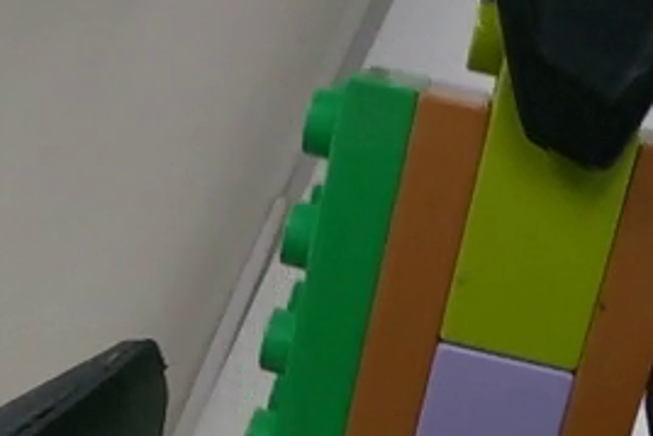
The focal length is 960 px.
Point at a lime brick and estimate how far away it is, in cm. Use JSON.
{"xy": [544, 213], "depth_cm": 12.5}
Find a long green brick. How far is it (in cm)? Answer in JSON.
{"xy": [361, 120], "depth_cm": 12.3}
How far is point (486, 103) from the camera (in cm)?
12.3
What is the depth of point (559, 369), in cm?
12.9
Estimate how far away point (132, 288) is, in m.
0.522
